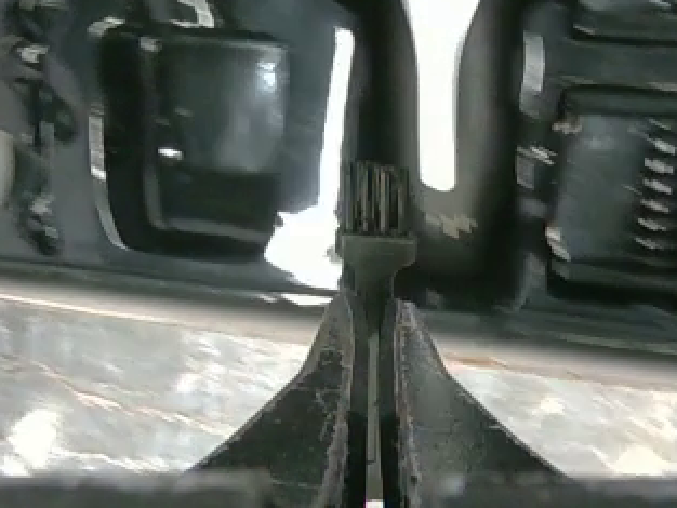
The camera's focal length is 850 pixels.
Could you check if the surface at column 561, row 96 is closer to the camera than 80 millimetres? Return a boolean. False
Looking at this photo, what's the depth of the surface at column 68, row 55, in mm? Roughly 228 millimetres
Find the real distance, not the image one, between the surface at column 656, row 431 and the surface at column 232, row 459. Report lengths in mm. Roughly 211 millimetres
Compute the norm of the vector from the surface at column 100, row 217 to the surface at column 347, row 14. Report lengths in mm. Roughly 90 millimetres
